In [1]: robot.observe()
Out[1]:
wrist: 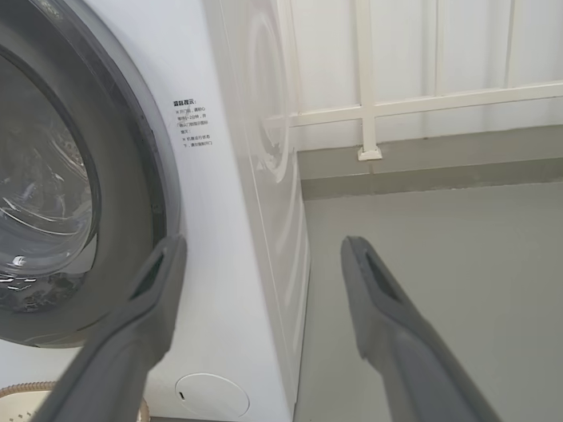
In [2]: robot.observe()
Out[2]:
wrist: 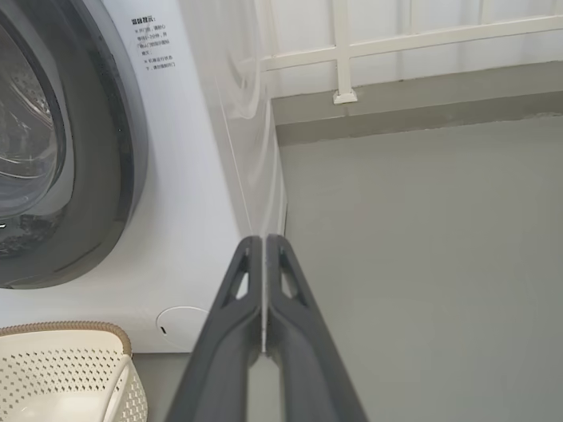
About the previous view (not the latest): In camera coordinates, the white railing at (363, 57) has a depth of 102.1 centimetres.
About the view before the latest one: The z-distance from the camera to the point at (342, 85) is 109.2 centimetres.
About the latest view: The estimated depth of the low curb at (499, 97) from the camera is 102.3 centimetres.
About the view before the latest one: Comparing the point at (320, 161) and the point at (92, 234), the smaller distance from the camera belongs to the point at (92, 234).
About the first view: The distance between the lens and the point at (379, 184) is 109.8 centimetres.
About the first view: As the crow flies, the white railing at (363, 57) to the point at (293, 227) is 59.7 centimetres.
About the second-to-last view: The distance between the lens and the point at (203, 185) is 38.1 centimetres.
